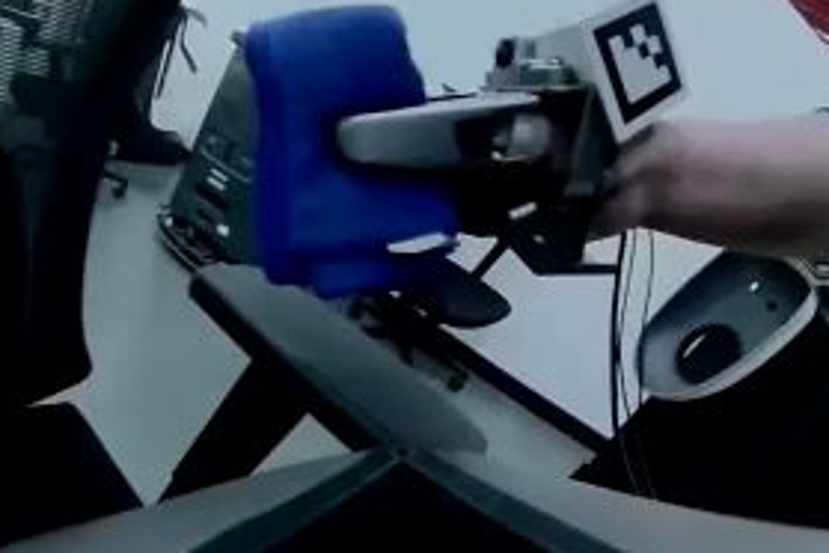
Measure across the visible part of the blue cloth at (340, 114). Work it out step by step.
Real span ≈ 14.0 cm
Endpoints: (325, 9), (365, 289)
Span in the image = √((365 - 325)² + (289 - 9)²) = 283 px
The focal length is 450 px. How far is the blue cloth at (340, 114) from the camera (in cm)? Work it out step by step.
Depth = focal length × real span / span in the image = 450 × 14.0 / 283 = 22.3 cm
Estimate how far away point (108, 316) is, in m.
1.41
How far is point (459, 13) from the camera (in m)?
2.10
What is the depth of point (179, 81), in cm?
300.3
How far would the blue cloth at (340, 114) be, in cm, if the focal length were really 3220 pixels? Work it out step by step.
Depth = focal length × real span / span in the image = 3220 × 14.0 / 283 = 159.3 cm
